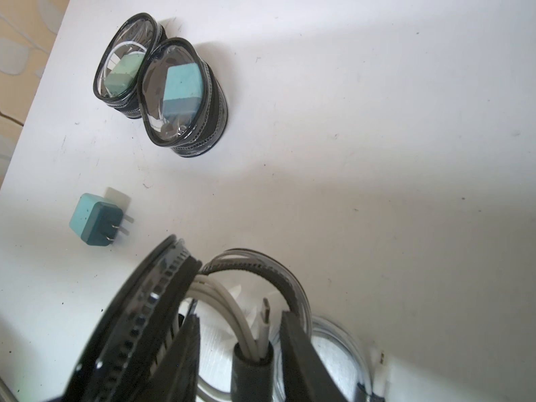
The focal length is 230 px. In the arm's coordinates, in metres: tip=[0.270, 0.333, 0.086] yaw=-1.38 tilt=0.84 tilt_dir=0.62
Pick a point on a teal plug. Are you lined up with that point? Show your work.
Teal plug: pixel (95, 221)
Spot straight below the gripper: (280, 304)
Gap right in the picture ≈ -0.177 m
Gap up in the picture ≈ 0.064 m
Picture right, in the arm's axes = (cos(yaw), sin(yaw)) = (cos(-1.38), sin(-1.38)) = (0.190, -0.982)
Picture up, in the arm's axes = (-sin(yaw), cos(yaw)) = (0.982, 0.190)
Move = gap right · picture right + gap up · picture up = -0.177 · (0.190, -0.982) + 0.064 · (0.982, 0.190) = (0.029, 0.186) m
Target = tip + move = (0.270, 0.333) + (0.029, 0.186) = (0.299, 0.519) m
Distance to move = √(0.029² + 0.186²) = 0.188 m
Lined up (within 0.02 m)? 0.188 ≥ 0.02, so no
